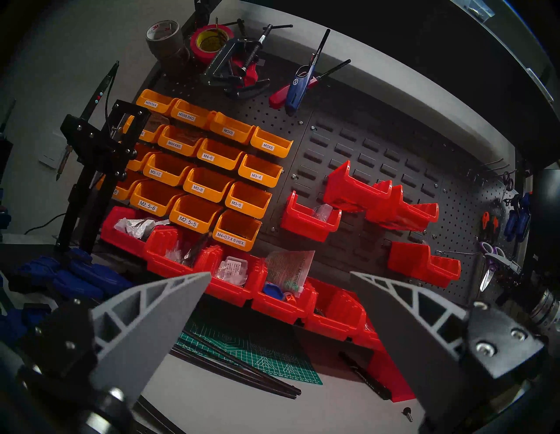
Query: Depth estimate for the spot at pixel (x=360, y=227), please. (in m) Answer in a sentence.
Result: The estimated depth of the spot at pixel (x=360, y=227) from the camera is 0.573 meters.
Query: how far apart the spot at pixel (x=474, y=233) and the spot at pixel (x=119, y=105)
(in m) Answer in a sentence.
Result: Measured point to point, the spot at pixel (x=474, y=233) and the spot at pixel (x=119, y=105) are 1.058 meters apart.
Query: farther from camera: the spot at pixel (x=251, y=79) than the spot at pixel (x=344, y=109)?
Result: No.
